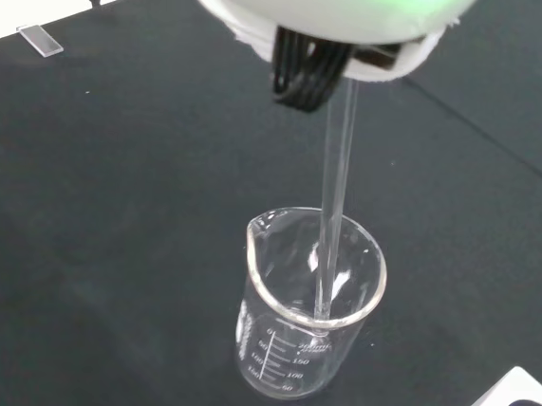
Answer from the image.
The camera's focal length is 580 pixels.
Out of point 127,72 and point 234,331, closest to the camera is point 234,331.
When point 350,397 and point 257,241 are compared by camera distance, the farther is point 350,397.
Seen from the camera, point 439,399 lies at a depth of 34.3 centimetres.
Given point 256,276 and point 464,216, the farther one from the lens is point 464,216.
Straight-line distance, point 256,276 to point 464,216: 23.4 centimetres.
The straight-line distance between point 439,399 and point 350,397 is 5.4 centimetres.
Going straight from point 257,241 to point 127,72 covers 27.1 centimetres.
